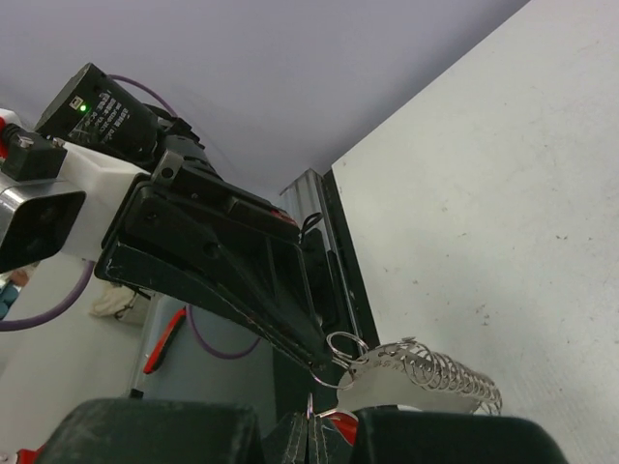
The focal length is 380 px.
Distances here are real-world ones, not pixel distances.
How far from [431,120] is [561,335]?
0.351 metres

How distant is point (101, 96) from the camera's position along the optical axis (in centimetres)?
23.1

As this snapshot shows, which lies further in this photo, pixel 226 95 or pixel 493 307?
pixel 226 95

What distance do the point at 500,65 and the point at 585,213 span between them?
269 mm

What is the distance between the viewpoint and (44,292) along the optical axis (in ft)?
5.163

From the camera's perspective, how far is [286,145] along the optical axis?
66.7 centimetres

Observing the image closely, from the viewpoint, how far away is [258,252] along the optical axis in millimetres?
209

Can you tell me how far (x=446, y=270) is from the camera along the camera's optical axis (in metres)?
0.406

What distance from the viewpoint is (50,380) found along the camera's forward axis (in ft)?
4.764

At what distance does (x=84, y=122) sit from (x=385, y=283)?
34.6 cm

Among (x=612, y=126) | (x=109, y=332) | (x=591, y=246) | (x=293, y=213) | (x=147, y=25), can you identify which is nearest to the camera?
(x=591, y=246)

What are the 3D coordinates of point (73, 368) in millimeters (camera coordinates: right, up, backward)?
(-951, -563, -1533)

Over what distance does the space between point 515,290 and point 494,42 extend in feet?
1.266

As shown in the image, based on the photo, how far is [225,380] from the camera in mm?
563

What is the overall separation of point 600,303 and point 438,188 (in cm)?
22.3

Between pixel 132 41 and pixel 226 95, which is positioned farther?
pixel 226 95

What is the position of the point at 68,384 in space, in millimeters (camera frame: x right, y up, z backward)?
(-948, -608, -1490)

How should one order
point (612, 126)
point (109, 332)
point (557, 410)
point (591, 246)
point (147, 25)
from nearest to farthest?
point (557, 410), point (591, 246), point (612, 126), point (147, 25), point (109, 332)

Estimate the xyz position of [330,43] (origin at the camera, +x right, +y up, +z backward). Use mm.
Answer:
(34, 284, -575)

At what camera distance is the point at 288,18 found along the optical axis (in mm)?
546

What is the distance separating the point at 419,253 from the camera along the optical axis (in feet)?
1.454

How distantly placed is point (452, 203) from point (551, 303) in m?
0.164

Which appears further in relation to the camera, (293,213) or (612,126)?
(293,213)
